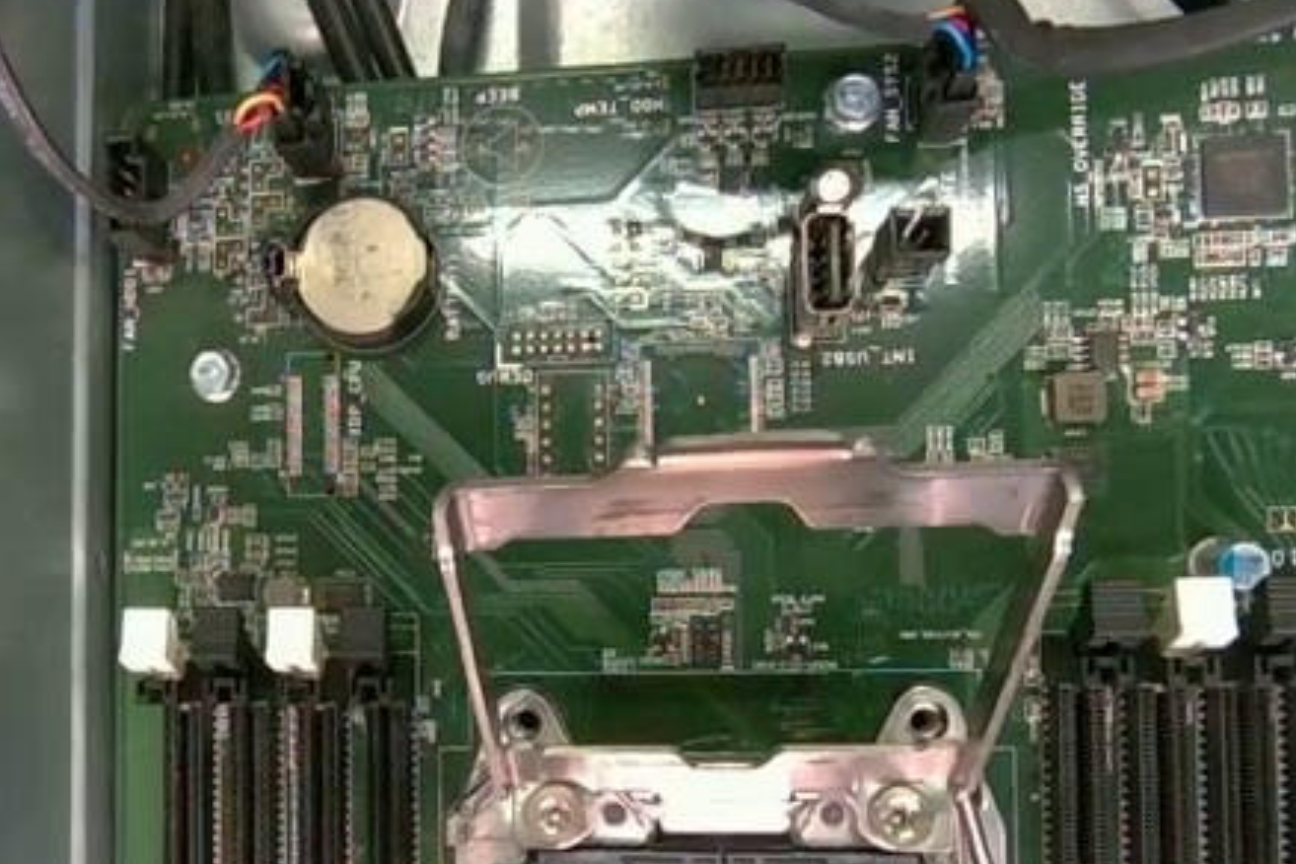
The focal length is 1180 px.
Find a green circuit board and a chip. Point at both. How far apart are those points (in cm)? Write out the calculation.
Green circuit board: at (1164, 306), depth ≈ 15.9 cm
Chip: at (1244, 167), depth ≈ 15.8 cm
Difference across the image ≈ 2.1 cm
Depth difference = 15.9 − 15.8 = 0.1 cm
Distance = √(difference across the image² + depth difference²) = √(2.1² + 0.1²) = 2.1 cm
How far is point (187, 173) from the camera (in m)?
0.18
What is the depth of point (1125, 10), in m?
0.17
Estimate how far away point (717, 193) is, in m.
0.17
